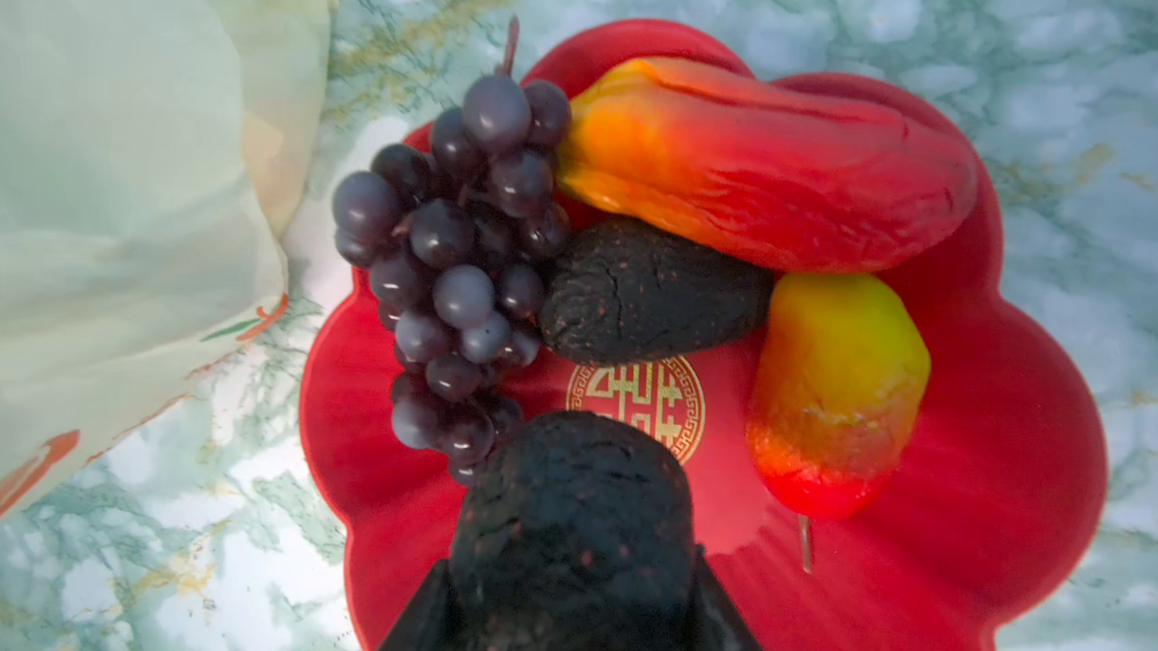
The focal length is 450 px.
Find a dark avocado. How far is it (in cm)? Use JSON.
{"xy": [650, 296], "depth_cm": 15.1}
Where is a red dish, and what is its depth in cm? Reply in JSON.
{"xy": [976, 531], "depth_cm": 13.6}
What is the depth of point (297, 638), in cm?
24.3
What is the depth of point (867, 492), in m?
0.139
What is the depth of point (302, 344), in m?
0.245
